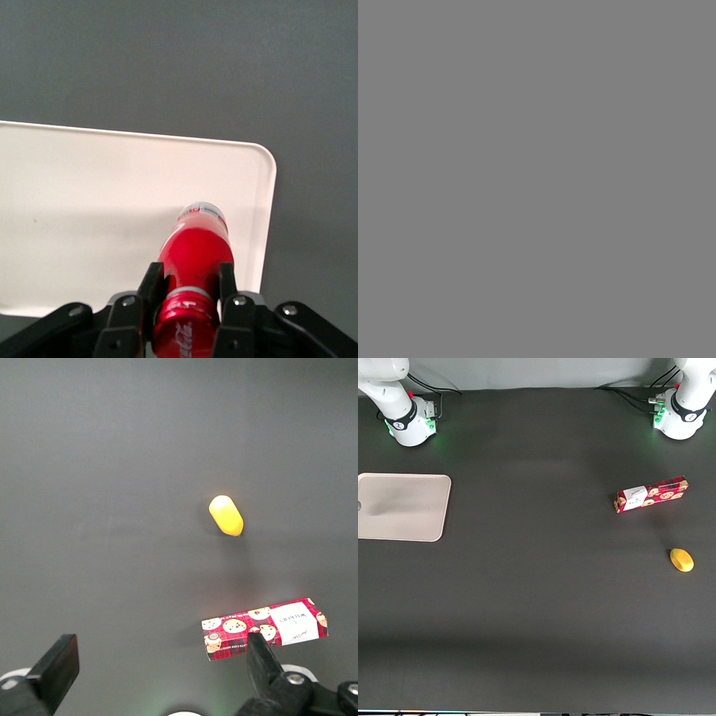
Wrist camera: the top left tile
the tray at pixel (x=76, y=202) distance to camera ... 380 millimetres
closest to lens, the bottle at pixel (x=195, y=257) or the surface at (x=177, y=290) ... the surface at (x=177, y=290)
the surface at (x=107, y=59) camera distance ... 348 millimetres
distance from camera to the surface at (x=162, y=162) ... 363 millimetres
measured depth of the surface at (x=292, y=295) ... 387 millimetres
